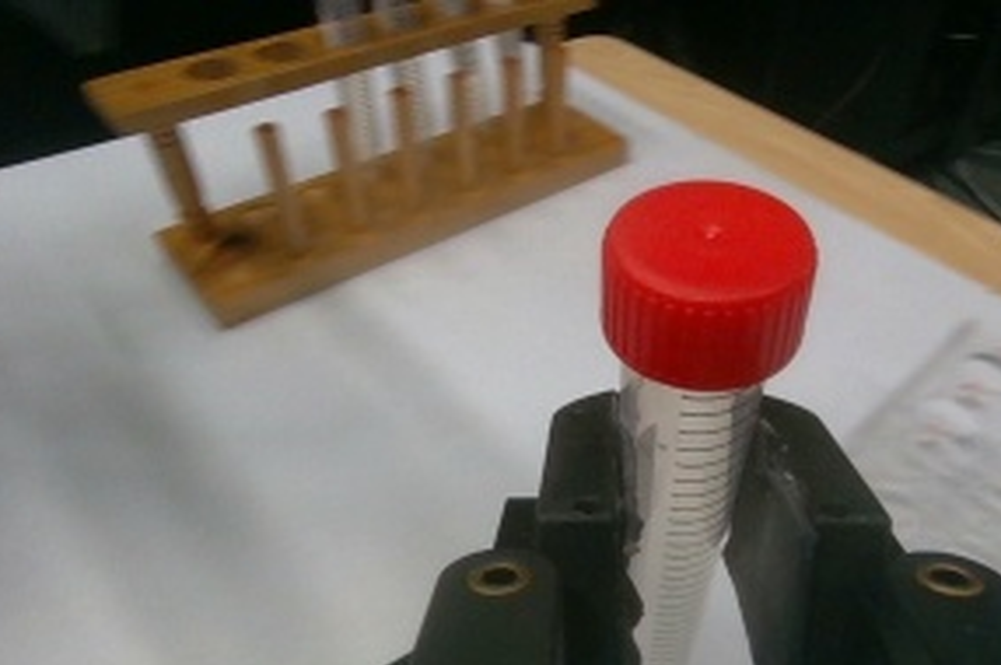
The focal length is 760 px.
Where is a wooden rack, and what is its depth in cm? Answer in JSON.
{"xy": [264, 253], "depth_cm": 34.2}
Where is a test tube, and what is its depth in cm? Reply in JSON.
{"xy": [712, 250], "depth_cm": 5.8}
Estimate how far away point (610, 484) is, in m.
0.079
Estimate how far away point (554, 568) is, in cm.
7.2
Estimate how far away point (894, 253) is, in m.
0.391
